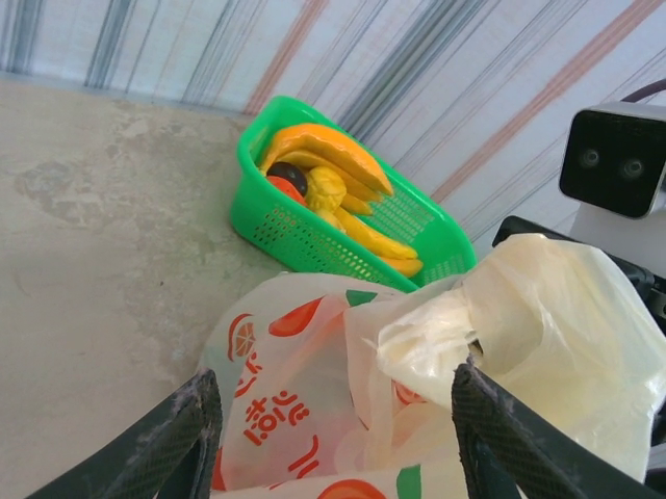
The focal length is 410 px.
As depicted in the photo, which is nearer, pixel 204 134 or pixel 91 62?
pixel 91 62

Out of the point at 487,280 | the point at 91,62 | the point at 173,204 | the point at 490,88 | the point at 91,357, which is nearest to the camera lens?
the point at 487,280

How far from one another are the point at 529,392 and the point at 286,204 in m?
0.305

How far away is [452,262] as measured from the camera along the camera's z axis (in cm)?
63.2

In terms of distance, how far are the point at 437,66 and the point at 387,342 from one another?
2.759 ft

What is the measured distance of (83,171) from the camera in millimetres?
392

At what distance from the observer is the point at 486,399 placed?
7.7 cm

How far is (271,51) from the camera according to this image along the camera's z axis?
64.1 centimetres

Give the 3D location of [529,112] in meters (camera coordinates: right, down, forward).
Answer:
(0.371, -0.248, 0.744)

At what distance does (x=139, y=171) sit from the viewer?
0.439 metres

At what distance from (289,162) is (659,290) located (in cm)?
44.0

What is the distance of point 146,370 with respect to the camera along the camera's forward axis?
0.307 m

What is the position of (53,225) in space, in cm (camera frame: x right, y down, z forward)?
(-23.1, -1.8, 33.6)

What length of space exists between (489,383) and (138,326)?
12.16 inches

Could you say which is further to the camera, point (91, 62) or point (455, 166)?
point (455, 166)

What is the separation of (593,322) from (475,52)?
2.647 feet

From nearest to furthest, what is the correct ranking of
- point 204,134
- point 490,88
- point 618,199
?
point 618,199
point 204,134
point 490,88

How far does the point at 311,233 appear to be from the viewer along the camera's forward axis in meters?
0.431

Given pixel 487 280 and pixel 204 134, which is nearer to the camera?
pixel 487 280

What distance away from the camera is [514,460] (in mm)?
66

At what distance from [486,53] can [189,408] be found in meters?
0.869

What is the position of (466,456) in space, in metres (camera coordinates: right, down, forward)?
(0.029, 0.044, 0.084)

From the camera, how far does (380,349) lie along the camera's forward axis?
11.5 centimetres
